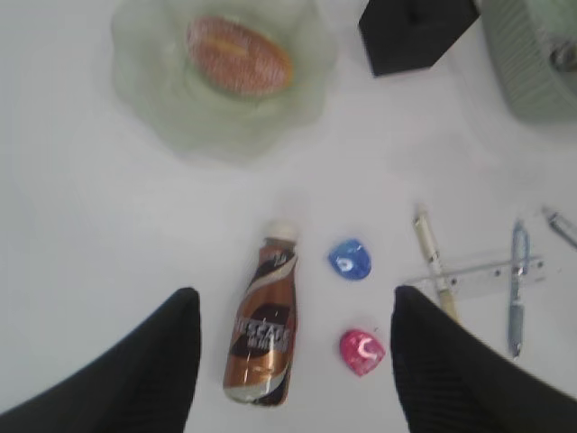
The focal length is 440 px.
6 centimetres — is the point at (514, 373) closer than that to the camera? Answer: nope
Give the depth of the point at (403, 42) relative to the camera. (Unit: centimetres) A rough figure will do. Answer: Approximately 43 centimetres.
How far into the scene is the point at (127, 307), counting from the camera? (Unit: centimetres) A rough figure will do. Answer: It's 43 centimetres away.
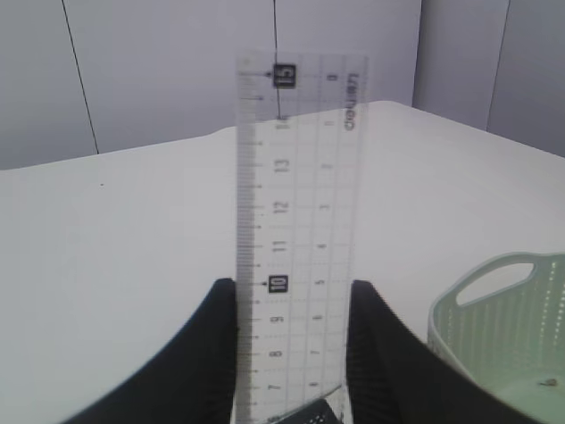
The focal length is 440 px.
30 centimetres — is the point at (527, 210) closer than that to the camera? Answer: nope
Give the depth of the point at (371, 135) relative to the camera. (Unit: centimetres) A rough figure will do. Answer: Approximately 80 centimetres.
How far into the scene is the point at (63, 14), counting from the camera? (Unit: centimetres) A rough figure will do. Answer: It's 71 centimetres away.
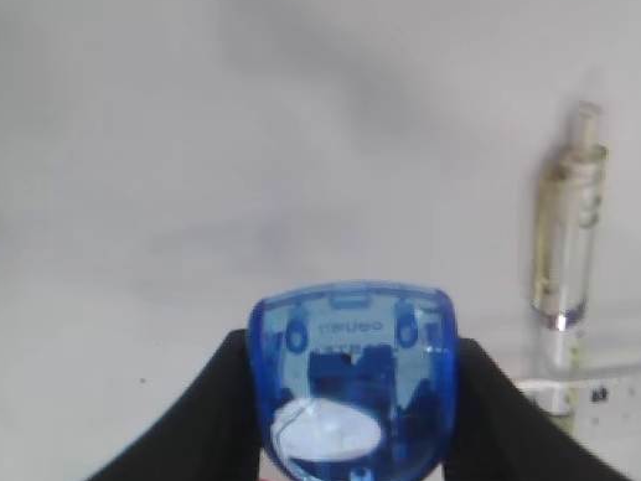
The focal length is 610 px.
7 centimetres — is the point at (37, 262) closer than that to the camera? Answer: nope
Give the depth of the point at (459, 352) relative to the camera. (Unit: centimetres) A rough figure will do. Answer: Approximately 11 centimetres.
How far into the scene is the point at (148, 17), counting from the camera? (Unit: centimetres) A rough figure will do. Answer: It's 13 centimetres away.
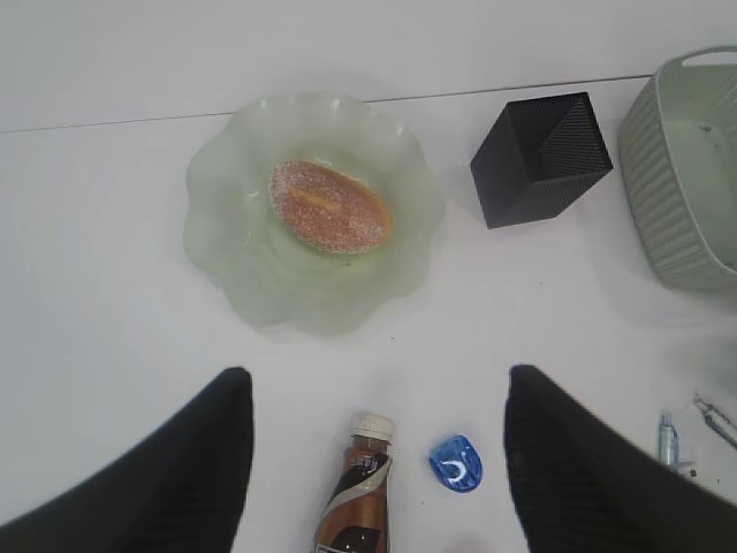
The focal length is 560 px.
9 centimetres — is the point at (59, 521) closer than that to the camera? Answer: yep
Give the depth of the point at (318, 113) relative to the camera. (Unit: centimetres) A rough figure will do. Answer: Approximately 51 centimetres.
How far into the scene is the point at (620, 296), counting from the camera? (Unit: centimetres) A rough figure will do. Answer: It's 54 centimetres away.
